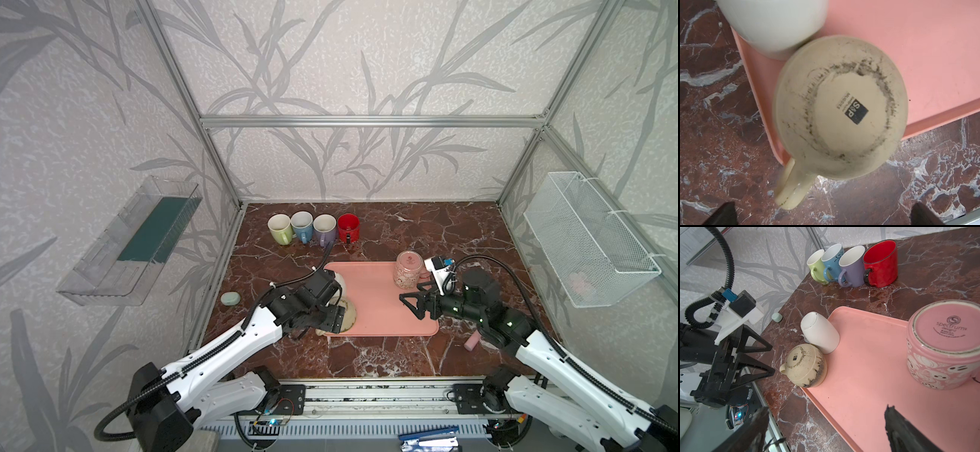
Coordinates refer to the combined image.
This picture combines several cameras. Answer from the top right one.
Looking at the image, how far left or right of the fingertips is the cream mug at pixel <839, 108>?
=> 8 millimeters right
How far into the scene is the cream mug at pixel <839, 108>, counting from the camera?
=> 116 millimeters
